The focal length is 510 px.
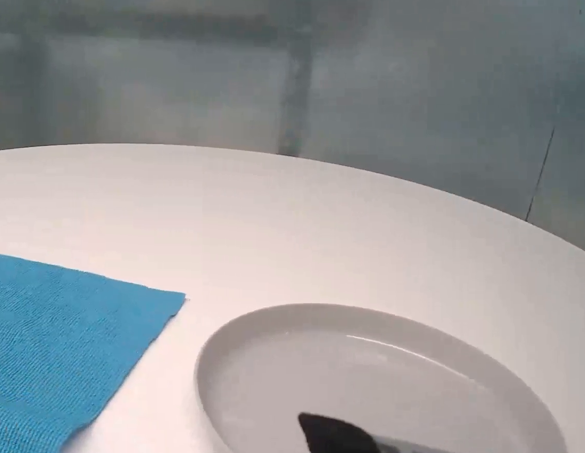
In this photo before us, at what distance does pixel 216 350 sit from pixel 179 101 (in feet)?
2.77

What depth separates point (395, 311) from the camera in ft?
1.34

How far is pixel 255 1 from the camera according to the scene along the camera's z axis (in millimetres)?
951

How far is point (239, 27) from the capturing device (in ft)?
3.18

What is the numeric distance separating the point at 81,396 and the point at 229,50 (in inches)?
34.00

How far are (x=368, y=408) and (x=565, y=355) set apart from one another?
0.19 metres

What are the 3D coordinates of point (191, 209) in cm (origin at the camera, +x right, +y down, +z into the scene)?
(-10.7, -2.2, 56.1)

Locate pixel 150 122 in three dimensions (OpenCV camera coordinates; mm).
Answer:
(-288, -228, 1053)

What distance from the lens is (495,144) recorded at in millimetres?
960

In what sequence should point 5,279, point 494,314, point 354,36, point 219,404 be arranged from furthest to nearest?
point 354,36
point 494,314
point 5,279
point 219,404

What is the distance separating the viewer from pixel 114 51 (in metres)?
1.02

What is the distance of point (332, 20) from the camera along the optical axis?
3.097 feet

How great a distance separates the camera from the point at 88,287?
1.134 ft

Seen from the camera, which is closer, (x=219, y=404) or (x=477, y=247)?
(x=219, y=404)

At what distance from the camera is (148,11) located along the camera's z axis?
98.5 centimetres

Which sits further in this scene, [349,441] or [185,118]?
[185,118]

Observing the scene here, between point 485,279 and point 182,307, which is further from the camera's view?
point 485,279

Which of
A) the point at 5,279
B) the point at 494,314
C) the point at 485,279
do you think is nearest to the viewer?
the point at 5,279

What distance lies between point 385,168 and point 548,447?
785mm

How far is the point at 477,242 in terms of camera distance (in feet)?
2.02

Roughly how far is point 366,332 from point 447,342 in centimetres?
4.8

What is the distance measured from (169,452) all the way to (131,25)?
972 mm

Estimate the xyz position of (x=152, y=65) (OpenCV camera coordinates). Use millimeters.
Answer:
(-270, -334, 1014)
